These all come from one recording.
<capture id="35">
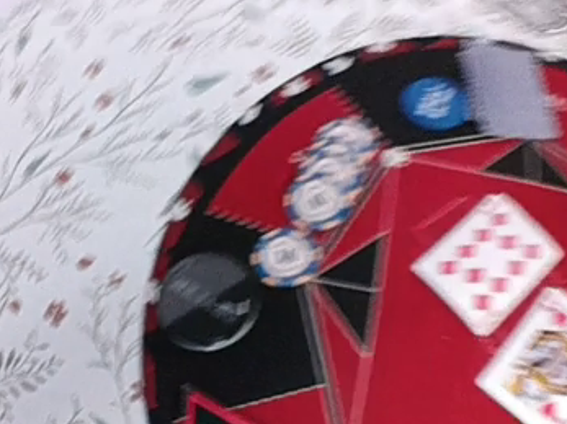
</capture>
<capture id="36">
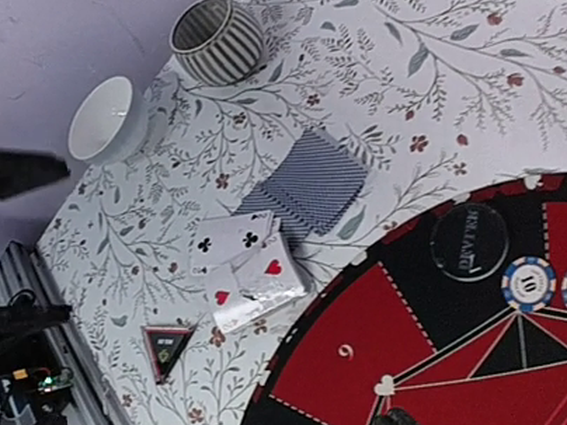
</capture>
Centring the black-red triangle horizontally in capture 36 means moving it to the right.
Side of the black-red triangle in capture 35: right.
